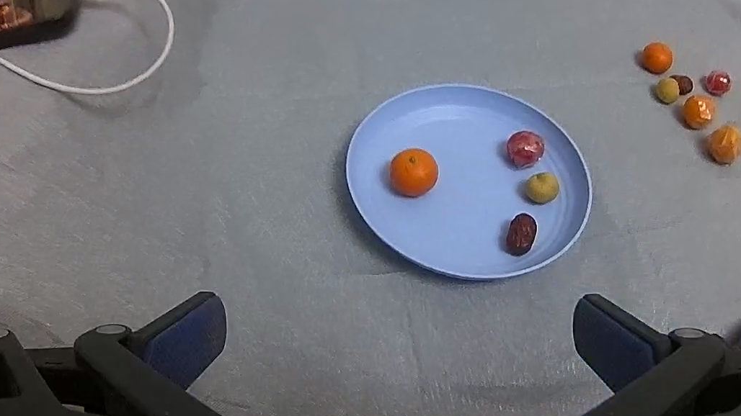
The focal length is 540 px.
Q: If the green fruit at pixel <540, 186> and the tangerine at pixel <412, 167> were packed into a tray keeping their left-to-right order from the photo, which end would the tangerine at pixel <412, 167> go in, left or right?
A: Left
Q: Viewing this photo upside down, on which side of the tangerine at pixel <412, 167> does the green fruit at pixel <540, 186> appear: right or left?
A: Left
